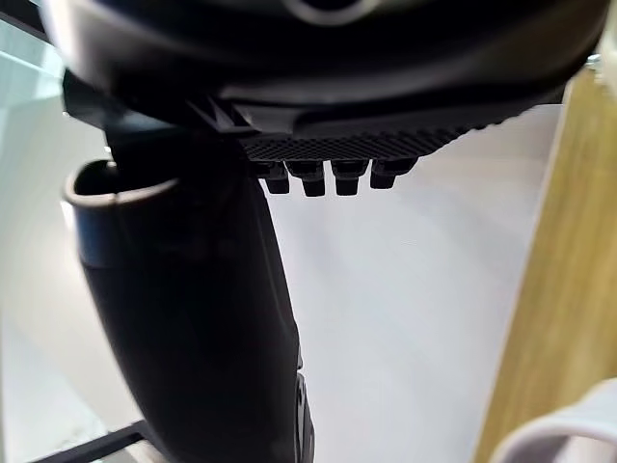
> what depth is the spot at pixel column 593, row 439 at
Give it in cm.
9.9 cm
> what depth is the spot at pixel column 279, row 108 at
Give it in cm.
4.8 cm
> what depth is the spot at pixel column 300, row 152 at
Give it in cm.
7.0 cm
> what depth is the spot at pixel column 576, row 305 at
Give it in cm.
12.7 cm
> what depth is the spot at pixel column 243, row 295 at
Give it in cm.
6.0 cm
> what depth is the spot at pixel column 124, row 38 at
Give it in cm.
3.7 cm
